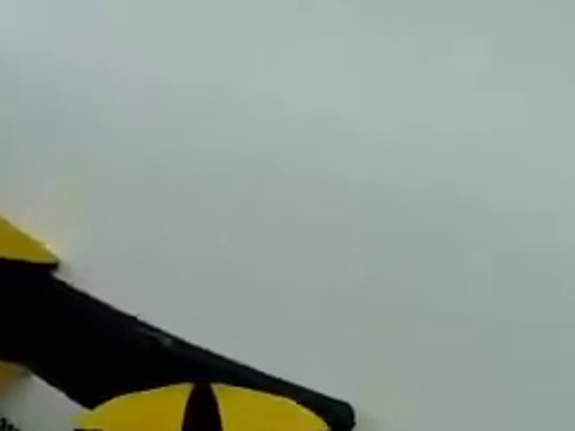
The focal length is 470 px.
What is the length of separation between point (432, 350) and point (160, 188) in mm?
110

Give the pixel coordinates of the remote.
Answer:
(131, 341)

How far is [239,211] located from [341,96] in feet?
0.174

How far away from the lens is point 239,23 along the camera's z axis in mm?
173

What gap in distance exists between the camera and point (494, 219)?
0.138 m

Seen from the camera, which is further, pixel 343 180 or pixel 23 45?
pixel 23 45

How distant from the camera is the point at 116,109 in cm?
17.9

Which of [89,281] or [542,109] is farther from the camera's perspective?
[89,281]

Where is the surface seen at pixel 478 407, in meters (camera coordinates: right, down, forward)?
(0.061, 0.059, 0.128)

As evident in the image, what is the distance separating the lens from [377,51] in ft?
0.516

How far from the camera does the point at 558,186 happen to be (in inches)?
5.29

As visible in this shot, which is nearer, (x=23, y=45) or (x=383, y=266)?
(x=383, y=266)

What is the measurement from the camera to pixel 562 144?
136mm

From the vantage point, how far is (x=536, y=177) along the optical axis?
13.7 cm

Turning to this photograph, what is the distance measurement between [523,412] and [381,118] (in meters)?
0.107

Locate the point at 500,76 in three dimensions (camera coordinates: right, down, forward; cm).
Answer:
(7.6, -4.6, 14.5)

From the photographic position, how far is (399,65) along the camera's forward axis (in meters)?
0.154

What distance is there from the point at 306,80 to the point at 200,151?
46 mm
